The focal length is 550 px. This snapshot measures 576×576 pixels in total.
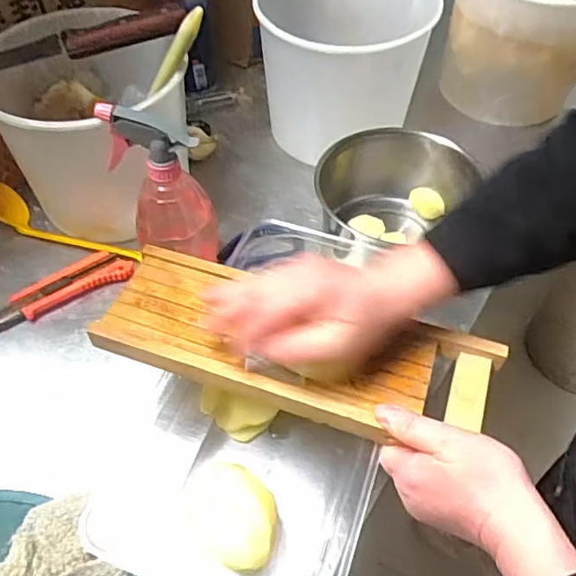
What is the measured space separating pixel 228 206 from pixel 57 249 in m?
0.20

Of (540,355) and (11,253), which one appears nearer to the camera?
(11,253)

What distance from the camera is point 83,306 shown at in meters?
0.58

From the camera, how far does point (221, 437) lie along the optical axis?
19.86 inches

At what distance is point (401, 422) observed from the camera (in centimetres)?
36.8

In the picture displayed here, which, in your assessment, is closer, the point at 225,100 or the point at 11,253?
the point at 11,253

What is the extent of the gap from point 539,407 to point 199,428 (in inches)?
44.42

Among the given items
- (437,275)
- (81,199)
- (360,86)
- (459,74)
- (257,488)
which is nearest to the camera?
(437,275)

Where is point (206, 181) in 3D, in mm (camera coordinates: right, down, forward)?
(-100, -131, 678)

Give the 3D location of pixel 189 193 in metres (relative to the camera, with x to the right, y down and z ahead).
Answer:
(-0.100, -0.096, 0.560)

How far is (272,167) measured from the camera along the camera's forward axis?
731 mm

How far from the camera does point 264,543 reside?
0.40 metres

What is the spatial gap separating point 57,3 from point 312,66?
0.29 meters

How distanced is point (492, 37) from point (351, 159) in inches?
10.50

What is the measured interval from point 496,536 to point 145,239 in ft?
1.37

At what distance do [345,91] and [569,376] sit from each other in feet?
3.42

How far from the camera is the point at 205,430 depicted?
50.6 centimetres

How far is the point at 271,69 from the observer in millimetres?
645

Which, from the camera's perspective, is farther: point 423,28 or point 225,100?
point 225,100

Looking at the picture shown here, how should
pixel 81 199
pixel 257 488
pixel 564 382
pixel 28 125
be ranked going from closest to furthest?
pixel 257 488 → pixel 28 125 → pixel 81 199 → pixel 564 382

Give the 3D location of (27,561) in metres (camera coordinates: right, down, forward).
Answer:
(-0.181, 0.190, 0.375)

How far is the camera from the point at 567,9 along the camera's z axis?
0.68m

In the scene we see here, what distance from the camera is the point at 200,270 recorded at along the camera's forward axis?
18.14 inches
